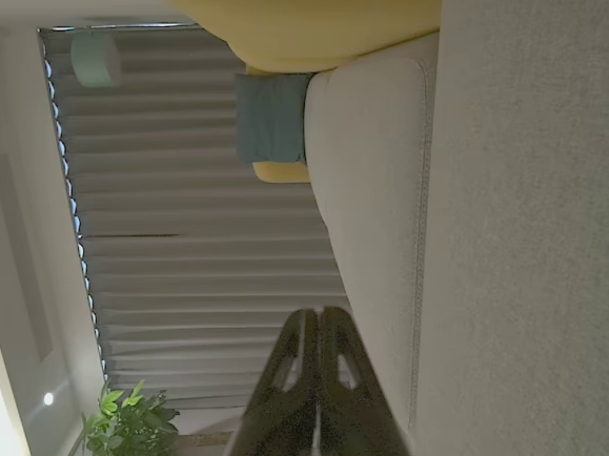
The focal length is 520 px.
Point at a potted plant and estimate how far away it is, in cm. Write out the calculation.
Location: (128, 429)
Edge pixels: (82, 450), (173, 442)
Apparent span = √((173 - 82)² + (450 - 442)²) = 91 px
Real span ≈ 61.1 cm
Depth = focal length × real span / apparent span = 520 × 61.1 / 91 = 349.1 cm
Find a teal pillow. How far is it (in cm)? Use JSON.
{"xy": [268, 96], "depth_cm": 271.2}
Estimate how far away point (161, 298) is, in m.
4.12
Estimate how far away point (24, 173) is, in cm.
371.4
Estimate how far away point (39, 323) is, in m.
3.98
